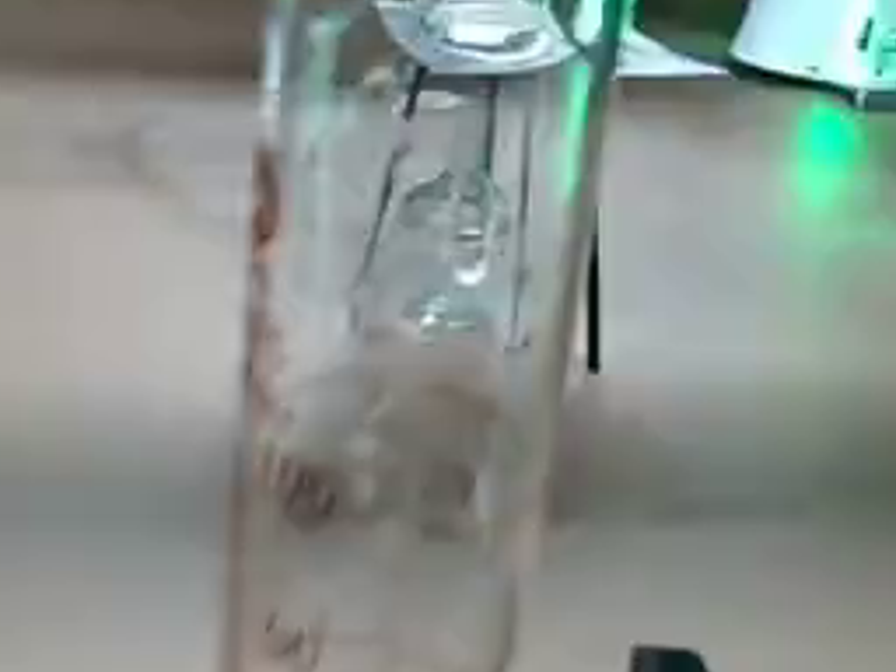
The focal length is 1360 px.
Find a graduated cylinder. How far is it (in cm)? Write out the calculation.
Pixel: (397, 418)
Edge pixels: (243, 408), (557, 429)
Apparent size = √((557 − 243)² + (429 − 408)²) = 315 px
Actual size ≈ 3.6 cm
Distance = focal length × actual size / apparent size = 1360 × 3.6 / 315 = 15.5 cm
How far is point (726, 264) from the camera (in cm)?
71.0
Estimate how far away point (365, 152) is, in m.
0.138
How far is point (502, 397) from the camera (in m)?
0.148
